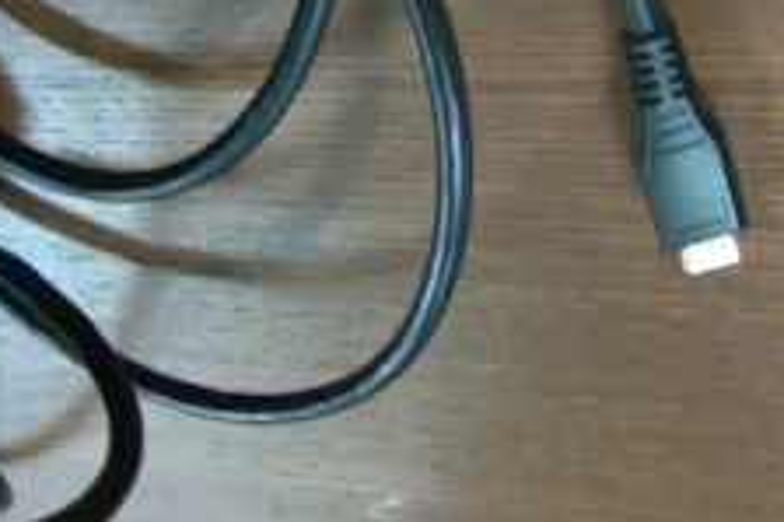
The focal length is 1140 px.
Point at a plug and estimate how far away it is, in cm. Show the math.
Location: (687, 183)
Edges: (650, 31), (710, 269)
Apparent size = √((710 − 650)² + (269 − 31)²) = 245 px
Physical size ≈ 4.1 cm
Depth = focal length × physical size / apparent size = 1140 × 4.1 / 245 = 19.1 cm
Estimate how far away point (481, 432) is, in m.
0.240
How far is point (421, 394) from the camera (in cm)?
23.8
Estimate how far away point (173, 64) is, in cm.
21.2
